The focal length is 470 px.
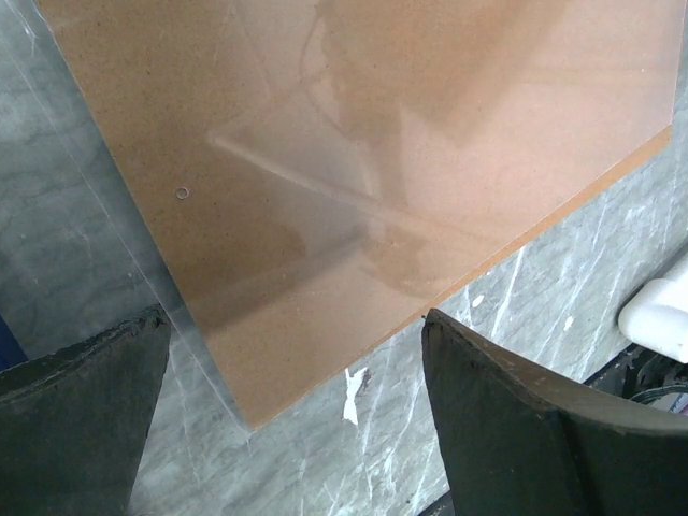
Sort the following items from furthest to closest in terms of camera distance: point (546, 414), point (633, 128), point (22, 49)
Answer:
point (633, 128), point (22, 49), point (546, 414)

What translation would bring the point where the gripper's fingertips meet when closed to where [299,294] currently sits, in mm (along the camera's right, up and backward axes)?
(-1, 5, -27)

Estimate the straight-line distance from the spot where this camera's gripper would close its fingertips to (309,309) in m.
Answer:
0.033

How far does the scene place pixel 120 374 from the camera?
108mm

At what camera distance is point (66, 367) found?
88 millimetres

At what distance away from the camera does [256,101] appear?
14.0cm

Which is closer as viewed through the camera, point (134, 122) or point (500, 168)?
point (134, 122)

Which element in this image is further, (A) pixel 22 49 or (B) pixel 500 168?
(B) pixel 500 168

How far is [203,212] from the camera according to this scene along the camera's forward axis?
14.4cm

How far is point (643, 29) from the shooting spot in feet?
0.812

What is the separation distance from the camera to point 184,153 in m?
0.135

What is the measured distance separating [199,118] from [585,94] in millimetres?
196

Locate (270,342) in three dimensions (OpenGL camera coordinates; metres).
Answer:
(-0.028, -0.032, -0.175)

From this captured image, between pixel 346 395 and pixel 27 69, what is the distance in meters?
0.171

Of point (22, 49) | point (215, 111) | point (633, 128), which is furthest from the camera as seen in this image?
point (633, 128)

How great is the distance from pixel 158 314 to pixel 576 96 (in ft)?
0.712

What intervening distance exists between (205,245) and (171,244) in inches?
0.43

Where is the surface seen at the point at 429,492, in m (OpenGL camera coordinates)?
(0.052, -0.145, -0.288)

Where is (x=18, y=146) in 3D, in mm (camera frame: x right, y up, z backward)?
(-82, 28, -111)

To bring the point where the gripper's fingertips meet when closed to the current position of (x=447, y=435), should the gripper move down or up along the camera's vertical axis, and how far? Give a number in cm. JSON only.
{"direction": "down", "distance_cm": 2.7}

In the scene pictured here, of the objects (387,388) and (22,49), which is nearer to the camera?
(22,49)

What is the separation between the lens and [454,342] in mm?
115

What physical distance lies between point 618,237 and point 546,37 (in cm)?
16.8

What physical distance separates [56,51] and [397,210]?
126 millimetres

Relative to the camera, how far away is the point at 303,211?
16.3 centimetres

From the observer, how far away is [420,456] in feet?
0.879

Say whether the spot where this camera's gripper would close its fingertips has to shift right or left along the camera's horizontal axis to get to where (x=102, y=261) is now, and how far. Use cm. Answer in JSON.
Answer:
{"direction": "left", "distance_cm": 5.5}
